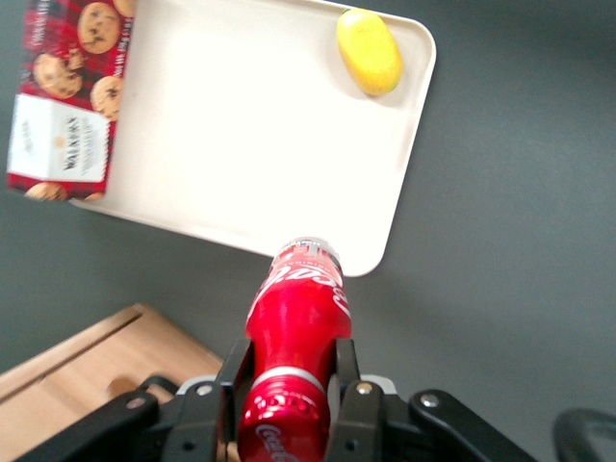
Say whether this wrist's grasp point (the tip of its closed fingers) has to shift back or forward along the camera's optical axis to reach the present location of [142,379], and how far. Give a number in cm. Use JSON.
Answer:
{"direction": "forward", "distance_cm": 19.3}

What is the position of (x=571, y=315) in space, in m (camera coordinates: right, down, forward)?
(0.283, 0.092, 0.402)

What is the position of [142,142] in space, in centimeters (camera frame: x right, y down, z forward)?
(-19.2, -10.0, 41.8)

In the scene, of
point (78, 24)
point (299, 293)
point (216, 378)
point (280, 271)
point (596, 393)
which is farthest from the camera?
point (596, 393)

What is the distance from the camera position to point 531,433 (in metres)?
0.42

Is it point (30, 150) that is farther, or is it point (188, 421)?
point (30, 150)

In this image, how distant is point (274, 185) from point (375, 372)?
0.808 ft

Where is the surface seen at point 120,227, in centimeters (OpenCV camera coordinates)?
(-22.7, -0.5, 43.6)

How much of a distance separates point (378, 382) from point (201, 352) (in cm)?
36.1

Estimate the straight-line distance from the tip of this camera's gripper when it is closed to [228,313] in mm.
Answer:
301

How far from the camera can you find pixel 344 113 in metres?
0.39

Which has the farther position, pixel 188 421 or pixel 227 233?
pixel 227 233

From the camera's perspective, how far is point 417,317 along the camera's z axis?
0.42 m

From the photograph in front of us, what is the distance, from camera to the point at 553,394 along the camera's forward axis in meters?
0.42

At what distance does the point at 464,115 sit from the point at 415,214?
0.11m

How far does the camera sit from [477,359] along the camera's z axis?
0.42m

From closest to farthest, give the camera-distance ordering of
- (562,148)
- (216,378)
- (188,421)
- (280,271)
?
(188,421)
(216,378)
(280,271)
(562,148)

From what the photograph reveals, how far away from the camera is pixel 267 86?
0.40 metres

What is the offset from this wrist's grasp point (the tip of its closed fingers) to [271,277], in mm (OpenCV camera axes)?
(-12, -29, 44)

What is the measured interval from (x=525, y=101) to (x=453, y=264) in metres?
0.18

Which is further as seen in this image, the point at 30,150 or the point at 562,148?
the point at 562,148

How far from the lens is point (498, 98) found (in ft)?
1.24

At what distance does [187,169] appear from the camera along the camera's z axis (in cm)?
41.8

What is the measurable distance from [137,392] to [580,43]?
18.55 inches

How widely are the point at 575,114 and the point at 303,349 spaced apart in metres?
0.39

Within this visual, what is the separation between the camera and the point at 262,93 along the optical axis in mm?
398

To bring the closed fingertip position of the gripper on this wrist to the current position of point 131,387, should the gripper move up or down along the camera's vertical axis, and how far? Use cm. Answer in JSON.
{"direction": "down", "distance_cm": 8.8}
